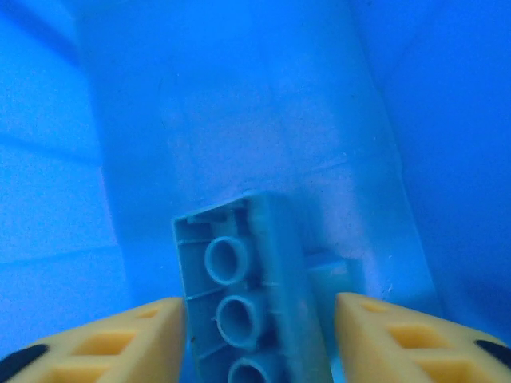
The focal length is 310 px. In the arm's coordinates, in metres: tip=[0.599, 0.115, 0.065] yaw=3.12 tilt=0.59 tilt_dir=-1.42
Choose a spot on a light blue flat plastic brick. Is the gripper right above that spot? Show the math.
Light blue flat plastic brick: at (240, 296)
Going straight down, the gripper lands at: (260, 309)
Error right in the image ≈ -0.004 m
Error up in the image ≈ 0.006 m
Image right, in the arm's axes = (cos(yaw), sin(yaw)) = (cos(3.12), sin(3.12)) = (-1.000, 0.022)
Image up, in the arm's axes = (-sin(yaw), cos(yaw)) = (-0.022, -1.000)
Move = error right × image right + error up × image up = -0.004 × (-1.000, 0.022) + 0.006 × (-0.022, -1.000) = (0.004, -0.006) m
Target = tip + move = (0.599, 0.115) + (0.004, -0.006) = (0.603, 0.109) m
Length of the move = √(0.004² + (-0.006)²) = 0.007 m
Lined up (within 0.02 m)? 0.007 < 0.02, so yes
